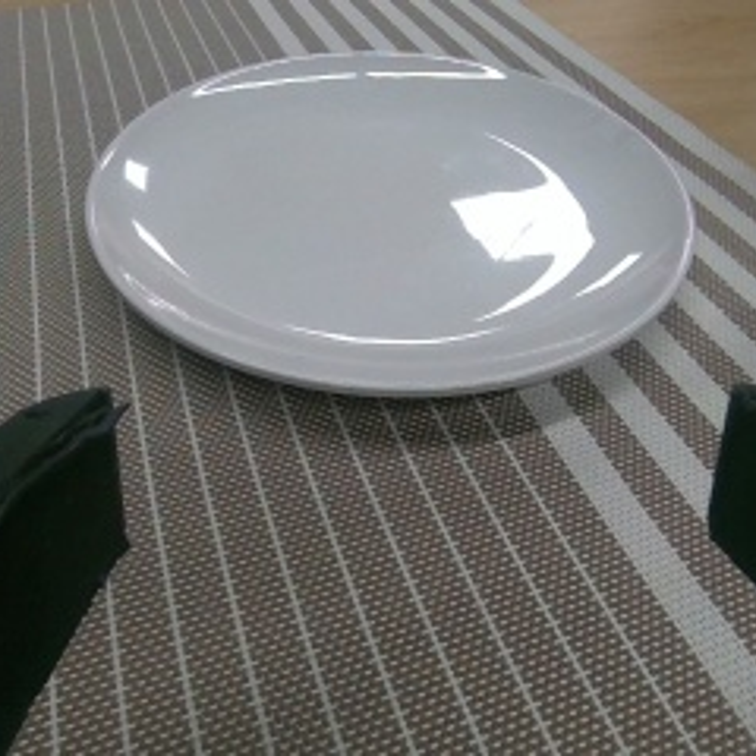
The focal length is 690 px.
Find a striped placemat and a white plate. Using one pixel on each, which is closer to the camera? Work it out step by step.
Striped placemat: at (354, 533), depth ~ 16.1 cm
White plate: at (385, 218), depth ~ 24.0 cm
Compare the depths: 16.1 < 24.0
Answer: striped placemat
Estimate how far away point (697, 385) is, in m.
0.194
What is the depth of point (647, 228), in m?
0.224
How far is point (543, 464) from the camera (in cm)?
17.5
